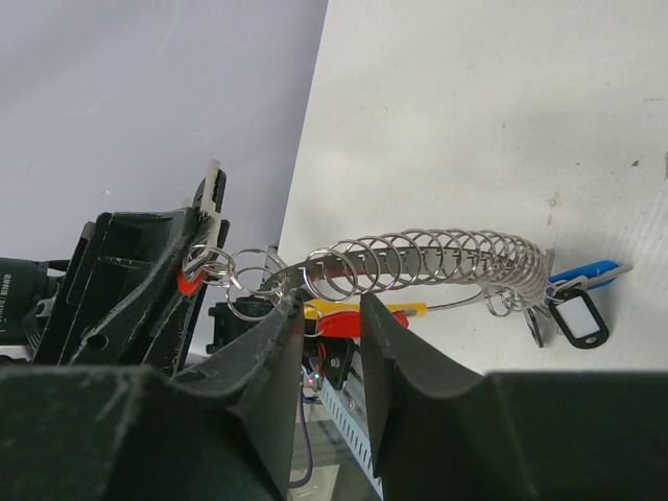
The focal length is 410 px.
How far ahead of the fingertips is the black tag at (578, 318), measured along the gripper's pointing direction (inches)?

1.5 inches

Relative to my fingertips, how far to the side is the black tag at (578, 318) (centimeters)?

14.2 centimeters to the right

